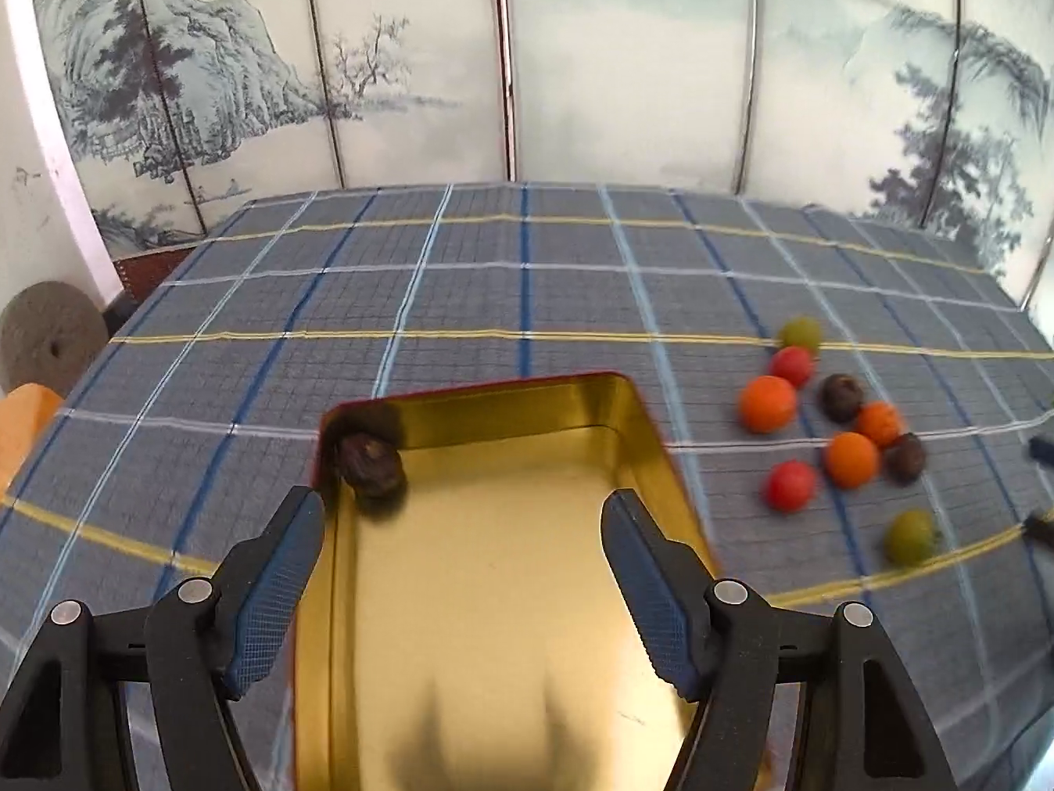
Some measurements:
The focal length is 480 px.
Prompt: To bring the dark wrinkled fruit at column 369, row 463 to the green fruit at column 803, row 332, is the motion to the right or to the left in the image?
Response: right

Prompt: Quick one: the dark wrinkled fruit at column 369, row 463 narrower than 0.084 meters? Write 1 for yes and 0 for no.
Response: 1

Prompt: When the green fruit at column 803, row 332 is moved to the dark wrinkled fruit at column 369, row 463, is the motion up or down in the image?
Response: down

